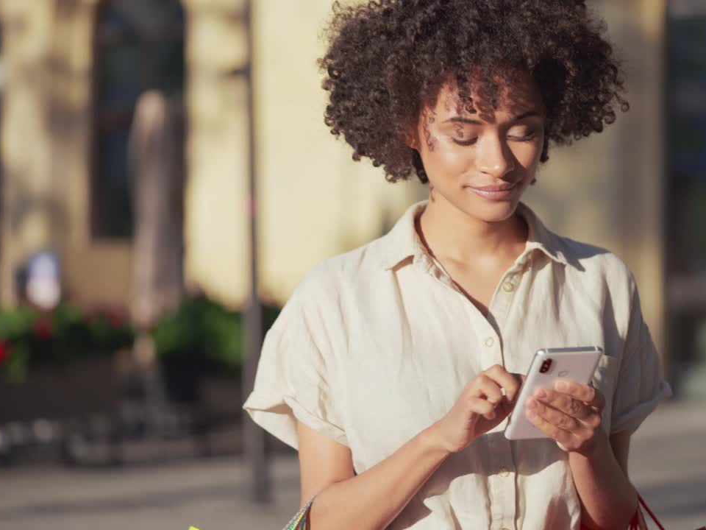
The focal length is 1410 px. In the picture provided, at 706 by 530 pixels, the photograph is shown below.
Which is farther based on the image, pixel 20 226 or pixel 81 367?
pixel 20 226

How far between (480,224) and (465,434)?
431 millimetres

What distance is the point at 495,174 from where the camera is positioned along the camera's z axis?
2.19 metres

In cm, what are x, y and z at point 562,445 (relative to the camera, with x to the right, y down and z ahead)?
(31, 27, 210)

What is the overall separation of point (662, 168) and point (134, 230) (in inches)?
291

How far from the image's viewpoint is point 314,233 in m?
15.8

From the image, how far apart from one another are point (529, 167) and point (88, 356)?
9561 mm

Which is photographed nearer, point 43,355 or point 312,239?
point 43,355

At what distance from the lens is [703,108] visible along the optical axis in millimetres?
15394

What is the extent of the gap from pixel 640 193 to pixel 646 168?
28 centimetres

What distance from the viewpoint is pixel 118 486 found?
32.4 ft

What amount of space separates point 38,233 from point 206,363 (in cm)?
725

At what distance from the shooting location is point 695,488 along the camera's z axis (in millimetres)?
9486

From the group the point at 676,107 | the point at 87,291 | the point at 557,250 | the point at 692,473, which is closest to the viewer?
the point at 557,250

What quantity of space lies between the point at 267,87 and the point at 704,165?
4982mm

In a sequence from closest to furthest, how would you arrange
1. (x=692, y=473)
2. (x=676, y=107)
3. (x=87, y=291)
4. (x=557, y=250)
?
(x=557, y=250) < (x=692, y=473) < (x=676, y=107) < (x=87, y=291)

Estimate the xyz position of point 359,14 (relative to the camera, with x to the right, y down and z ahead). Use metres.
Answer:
(0.01, -0.43, 2.43)

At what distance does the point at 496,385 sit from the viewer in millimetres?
2010

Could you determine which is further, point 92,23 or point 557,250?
point 92,23

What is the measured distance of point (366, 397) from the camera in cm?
220

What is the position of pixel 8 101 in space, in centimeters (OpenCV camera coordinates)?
(-473, -224, 1948)

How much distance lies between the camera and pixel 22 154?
19298 millimetres

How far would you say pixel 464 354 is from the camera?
2220mm
